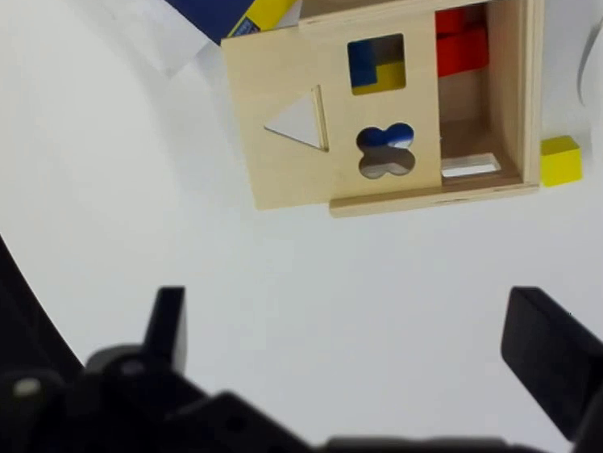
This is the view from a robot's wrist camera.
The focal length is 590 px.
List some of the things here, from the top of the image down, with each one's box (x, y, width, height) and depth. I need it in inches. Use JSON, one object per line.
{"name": "red block", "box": [435, 7, 30, 29], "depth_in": 17.4}
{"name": "red block", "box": [436, 25, 53, 53], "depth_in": 17.7}
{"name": "blue block", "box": [347, 40, 30, 48], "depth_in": 15.7}
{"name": "yellow block", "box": [352, 61, 53, 34], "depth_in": 15.8}
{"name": "blue block", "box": [357, 123, 57, 26], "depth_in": 16.6}
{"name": "yellow block", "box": [541, 136, 41, 51], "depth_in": 20.2}

